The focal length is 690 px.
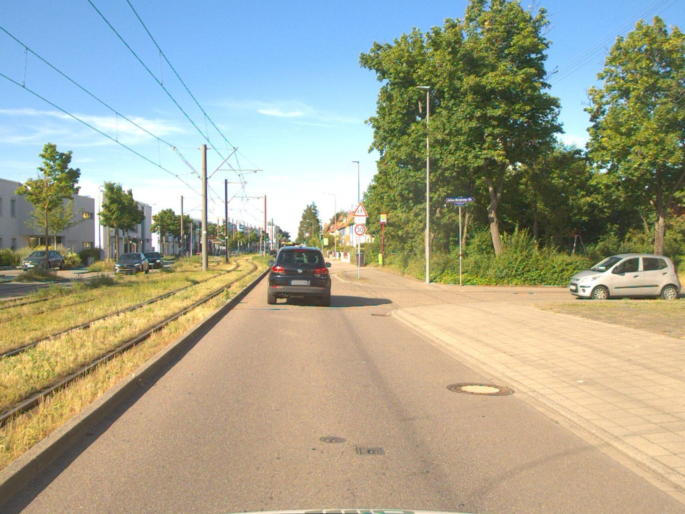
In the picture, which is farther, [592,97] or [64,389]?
[592,97]

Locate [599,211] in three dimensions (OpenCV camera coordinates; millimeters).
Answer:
(19093, -3240, 52007)

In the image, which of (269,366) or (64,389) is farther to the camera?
(269,366)

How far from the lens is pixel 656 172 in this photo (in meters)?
31.1

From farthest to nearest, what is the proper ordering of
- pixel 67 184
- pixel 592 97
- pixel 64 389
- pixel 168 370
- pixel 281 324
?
pixel 67 184, pixel 592 97, pixel 281 324, pixel 168 370, pixel 64 389

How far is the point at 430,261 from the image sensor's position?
32.4 metres

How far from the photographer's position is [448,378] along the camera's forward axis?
29.0 ft

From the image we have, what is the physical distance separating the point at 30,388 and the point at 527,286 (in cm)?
2598

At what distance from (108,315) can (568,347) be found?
10220 mm

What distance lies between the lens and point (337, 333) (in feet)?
44.6

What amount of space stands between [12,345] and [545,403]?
7958 millimetres

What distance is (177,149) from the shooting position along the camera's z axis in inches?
1576

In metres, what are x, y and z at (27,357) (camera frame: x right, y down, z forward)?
(-4.34, 1.33, 9.41)

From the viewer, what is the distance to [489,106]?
95.8 feet

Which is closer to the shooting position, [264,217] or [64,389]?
[64,389]

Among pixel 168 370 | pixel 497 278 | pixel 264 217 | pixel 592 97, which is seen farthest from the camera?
pixel 264 217

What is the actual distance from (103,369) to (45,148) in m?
33.0

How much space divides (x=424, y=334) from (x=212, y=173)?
28.5m

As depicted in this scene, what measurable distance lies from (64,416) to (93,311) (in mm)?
11020

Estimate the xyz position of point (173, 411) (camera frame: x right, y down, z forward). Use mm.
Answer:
(-1644, 1430, 6676)

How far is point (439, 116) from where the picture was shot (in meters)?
30.4

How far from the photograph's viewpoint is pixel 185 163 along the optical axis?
39741 millimetres

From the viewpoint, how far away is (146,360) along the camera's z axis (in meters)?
9.41
